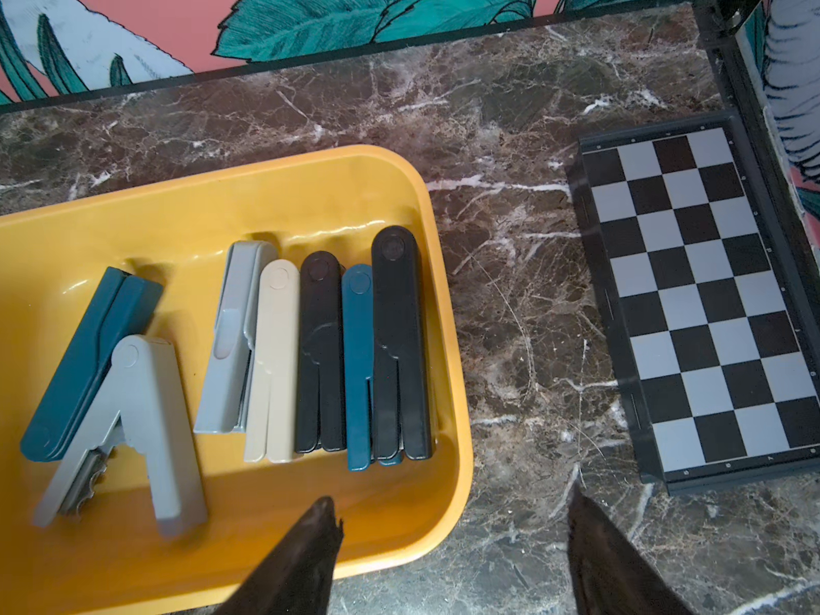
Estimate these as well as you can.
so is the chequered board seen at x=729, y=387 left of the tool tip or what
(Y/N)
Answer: N.
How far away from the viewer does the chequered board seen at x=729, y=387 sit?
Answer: Approximately 0.233m.
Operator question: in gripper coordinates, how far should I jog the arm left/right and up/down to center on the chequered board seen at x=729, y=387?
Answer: Right by 0.188m; down by 0.056m.
